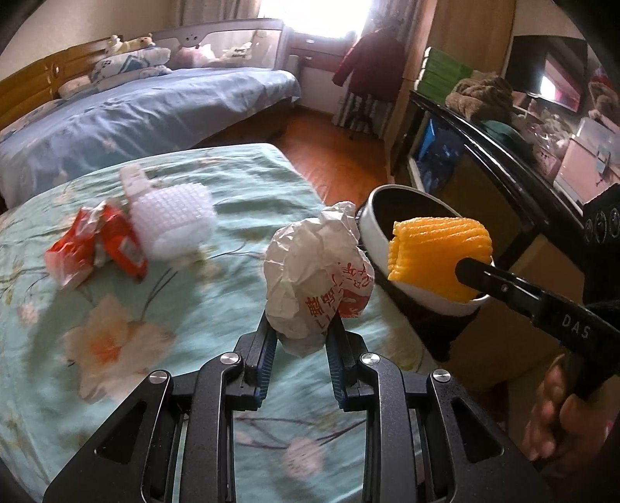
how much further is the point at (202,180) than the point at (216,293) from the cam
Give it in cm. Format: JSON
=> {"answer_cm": 11}
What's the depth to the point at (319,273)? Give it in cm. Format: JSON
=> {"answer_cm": 9}
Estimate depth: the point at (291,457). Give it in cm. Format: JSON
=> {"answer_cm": 12}
